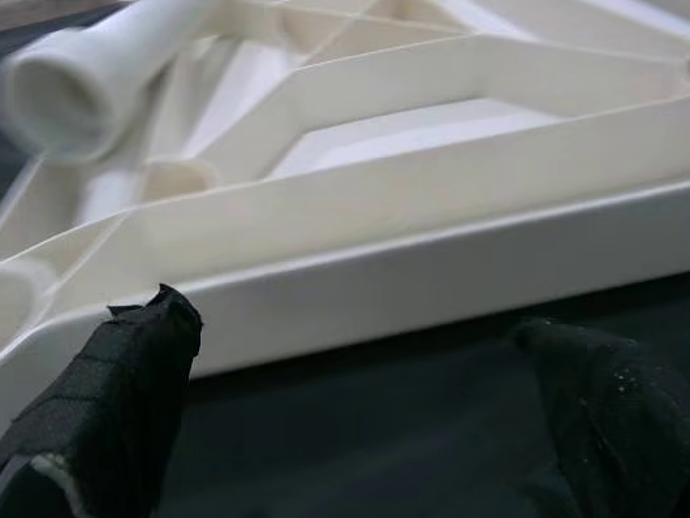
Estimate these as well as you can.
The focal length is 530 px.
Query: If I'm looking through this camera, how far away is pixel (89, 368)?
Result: about 70mm
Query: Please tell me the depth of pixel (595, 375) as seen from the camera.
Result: about 79mm
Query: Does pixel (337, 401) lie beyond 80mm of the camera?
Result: yes
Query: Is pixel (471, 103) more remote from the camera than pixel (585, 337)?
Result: yes
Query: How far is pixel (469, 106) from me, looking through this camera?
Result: about 257mm
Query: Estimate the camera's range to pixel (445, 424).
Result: about 144mm
